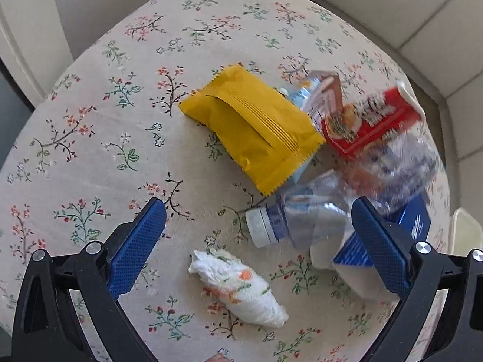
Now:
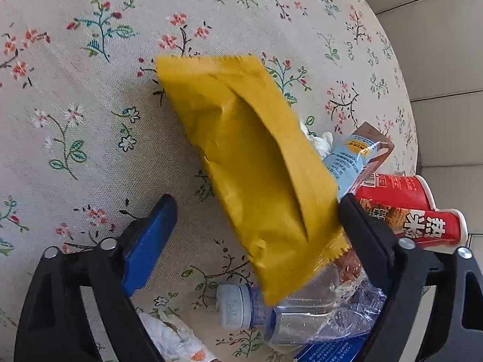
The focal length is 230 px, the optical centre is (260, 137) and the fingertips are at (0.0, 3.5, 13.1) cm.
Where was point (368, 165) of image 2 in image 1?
[323, 94]
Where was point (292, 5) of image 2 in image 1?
[228, 28]
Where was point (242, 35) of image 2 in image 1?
[203, 62]
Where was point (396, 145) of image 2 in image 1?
[371, 79]
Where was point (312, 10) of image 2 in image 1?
[245, 23]
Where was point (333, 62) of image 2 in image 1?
[274, 47]
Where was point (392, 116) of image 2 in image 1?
[355, 60]
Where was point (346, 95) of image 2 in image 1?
[295, 63]
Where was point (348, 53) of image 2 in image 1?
[286, 36]
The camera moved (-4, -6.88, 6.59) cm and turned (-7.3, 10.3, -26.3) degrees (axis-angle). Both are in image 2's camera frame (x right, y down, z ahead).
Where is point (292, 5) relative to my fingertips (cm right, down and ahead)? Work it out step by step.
Match in image 1: (228, 28)
Lens distortion: large, but it has little effect on this depth
Corrected for the turn = (228, 28) rotated by (7.3, -10.3, 26.3) degrees = (247, -26)
Shift in x = 247 - 292 = -45 px
Pixels from centre = 247 - 260 = -13 px
Depth = (focal length * move right - pixels from centre * move ahead) / shift = (230 * (-4) - (-13) * 6.59) / (-45) = (-920 - (-85.67)) / (-45) = -834.33 / (-45) = 18.5 cm
Right of the camera ~ 3.0 cm
Down from the camera ~ -12.2 cm
Offset = (right, down, depth) - fingertips = (3.0, -12.2, 18.5) - (0.0, 3.5, 13.1) = (3.0, -15.7, 5.4) cm
Between the fingers? no
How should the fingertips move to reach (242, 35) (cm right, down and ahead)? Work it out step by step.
Match in image 1: (203, 62)
Lens distortion: small
Corrected for the turn = (203, 62) rotated by (7.3, -10.3, 26.3) degrees = (205, -6)
Shift in y = -6 - 35 = -41 px
Pixels from centre = -6 - 137 = -143 px
Depth = (focal length * move down - pixels from centre * move ahead) / shift = (230 * (-6.88) - (-143) * 6.59) / (-41) = (-1582.4 - (-942.37)) / (-41) = -640.03 / (-41) = 15.6 cm
Right of the camera ~ -1.3 cm
Down from the camera ~ -7.5 cm
Offset = (right, down, depth) - fingertips = (-1.3, -7.5, 15.6) - (0.0, 3.5, 13.1) = (-1.3, -11.0, 2.5) cm
Between the fingers? no
